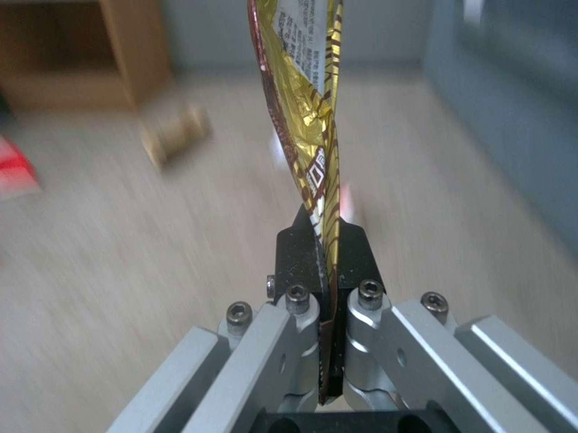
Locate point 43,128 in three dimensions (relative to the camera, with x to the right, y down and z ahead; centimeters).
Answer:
(-72.3, -19.3, 85.0)

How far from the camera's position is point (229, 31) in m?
1.090

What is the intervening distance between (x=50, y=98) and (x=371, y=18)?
1.074 metres

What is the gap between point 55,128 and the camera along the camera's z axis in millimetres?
856

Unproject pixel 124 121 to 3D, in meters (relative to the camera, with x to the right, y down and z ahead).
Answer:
(-0.500, -0.216, 0.883)

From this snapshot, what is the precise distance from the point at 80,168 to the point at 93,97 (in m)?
0.298

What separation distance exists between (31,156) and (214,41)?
0.651 metres

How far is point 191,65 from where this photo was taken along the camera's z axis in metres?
1.163

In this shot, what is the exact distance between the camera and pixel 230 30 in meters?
1.087

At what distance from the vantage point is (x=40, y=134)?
0.829m

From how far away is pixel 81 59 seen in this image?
1077mm

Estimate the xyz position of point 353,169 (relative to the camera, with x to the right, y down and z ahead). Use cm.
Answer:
(14.2, -7.9, 65.8)

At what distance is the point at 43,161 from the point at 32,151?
57 mm

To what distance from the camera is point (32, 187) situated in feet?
2.232

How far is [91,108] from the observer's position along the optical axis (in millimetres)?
951

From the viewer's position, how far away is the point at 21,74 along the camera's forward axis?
3.008ft
